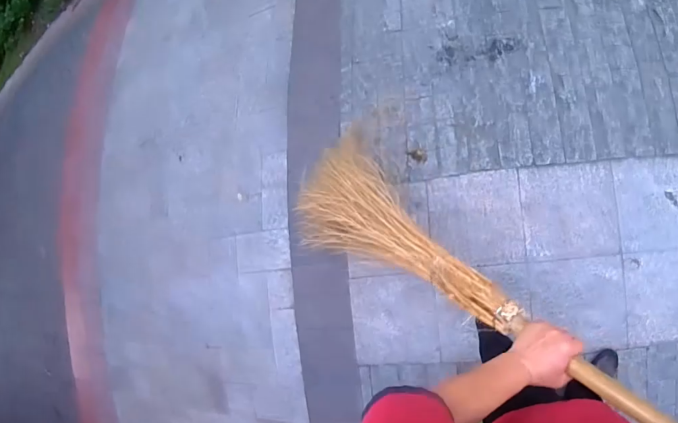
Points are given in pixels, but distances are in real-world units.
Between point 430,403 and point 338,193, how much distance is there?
2.468 feet

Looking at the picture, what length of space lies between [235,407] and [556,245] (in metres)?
1.48

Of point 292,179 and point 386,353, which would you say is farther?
point 292,179

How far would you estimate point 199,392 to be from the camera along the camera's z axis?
5.854ft

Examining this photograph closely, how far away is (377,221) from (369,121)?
69.9cm

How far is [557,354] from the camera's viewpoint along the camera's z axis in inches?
18.18

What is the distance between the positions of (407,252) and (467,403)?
0.40 m

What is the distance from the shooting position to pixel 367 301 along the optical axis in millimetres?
1414

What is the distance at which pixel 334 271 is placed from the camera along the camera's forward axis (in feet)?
4.89

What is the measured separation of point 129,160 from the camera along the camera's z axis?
7.410 ft

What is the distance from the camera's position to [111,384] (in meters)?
2.32

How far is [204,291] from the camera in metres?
1.79

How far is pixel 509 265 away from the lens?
3.912 feet

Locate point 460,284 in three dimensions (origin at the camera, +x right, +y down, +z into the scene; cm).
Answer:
(19.5, 11.9, 64.7)

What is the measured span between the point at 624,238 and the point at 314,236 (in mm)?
927

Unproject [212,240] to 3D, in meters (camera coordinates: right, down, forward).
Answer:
(-0.565, 0.114, 1.788)

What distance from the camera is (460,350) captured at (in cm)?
122.1

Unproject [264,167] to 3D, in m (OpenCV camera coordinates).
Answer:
(-0.317, -0.186, 1.720)

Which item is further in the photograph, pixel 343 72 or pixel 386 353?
pixel 343 72

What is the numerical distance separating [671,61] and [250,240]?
174.9cm
